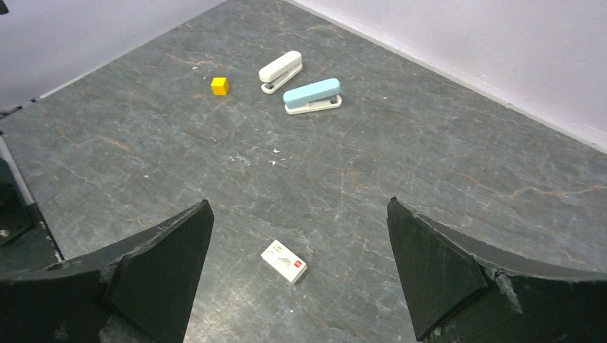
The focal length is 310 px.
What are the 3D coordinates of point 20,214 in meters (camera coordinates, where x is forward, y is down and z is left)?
(0.497, 0.068, 0.456)

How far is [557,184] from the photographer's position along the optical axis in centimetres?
45.8

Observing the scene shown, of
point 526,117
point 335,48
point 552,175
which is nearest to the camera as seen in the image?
point 552,175

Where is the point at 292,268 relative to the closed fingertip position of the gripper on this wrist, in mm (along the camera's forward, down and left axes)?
(256, 109, 11)

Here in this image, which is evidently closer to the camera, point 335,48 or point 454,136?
point 454,136

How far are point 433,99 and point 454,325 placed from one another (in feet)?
1.834

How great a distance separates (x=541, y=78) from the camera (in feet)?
1.681

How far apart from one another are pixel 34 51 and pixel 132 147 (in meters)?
0.379

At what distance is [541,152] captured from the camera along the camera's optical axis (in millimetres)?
492

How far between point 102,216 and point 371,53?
0.599 meters

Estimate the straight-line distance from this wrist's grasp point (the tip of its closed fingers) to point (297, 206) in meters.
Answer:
0.327

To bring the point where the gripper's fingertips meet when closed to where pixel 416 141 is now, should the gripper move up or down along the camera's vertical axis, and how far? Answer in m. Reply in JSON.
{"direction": "up", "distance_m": 0.069}

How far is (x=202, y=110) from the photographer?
1.996 feet

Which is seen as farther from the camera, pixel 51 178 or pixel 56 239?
pixel 51 178

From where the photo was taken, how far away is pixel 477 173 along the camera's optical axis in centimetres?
48.0

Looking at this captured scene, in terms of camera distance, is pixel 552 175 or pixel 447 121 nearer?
pixel 552 175

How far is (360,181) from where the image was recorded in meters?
0.490

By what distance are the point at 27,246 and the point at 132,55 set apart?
18.64 inches

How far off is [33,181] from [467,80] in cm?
82.6

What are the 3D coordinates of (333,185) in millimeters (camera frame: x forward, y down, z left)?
(490, 20, -49)

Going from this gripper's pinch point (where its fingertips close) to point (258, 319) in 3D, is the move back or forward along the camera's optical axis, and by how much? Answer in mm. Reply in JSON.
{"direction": "forward", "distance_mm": 240}

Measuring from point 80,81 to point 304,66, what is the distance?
20.08 inches

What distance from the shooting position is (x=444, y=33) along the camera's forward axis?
23.12 inches

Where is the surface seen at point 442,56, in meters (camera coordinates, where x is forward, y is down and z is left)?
(0.618, -0.234, -0.281)

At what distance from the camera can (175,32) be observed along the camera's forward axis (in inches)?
30.47

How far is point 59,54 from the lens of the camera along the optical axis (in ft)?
2.354

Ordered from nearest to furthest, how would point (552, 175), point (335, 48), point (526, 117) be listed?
1. point (552, 175)
2. point (526, 117)
3. point (335, 48)
